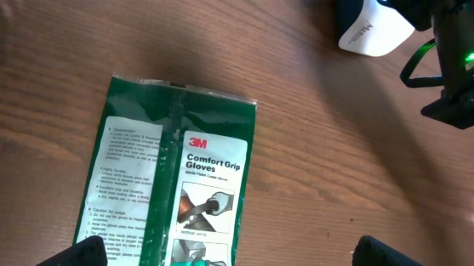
How much more forward travel do the fingers need to be level with the packet at pixel (163, 200), in m? Just the number. 0.119
How much more forward travel do the fingers need to be level with the white barcode scanner at pixel (374, 29), in m? Just the number. 0.295
Is the packet at pixel (163, 200) on the gripper's line, within 0.041 metres? (Y/N) N.
Estimate how far the white barcode scanner at pixel (374, 29) sits to the left or right of the gripper tips. (Unit: m) Just the number. Positive means right. 0.178
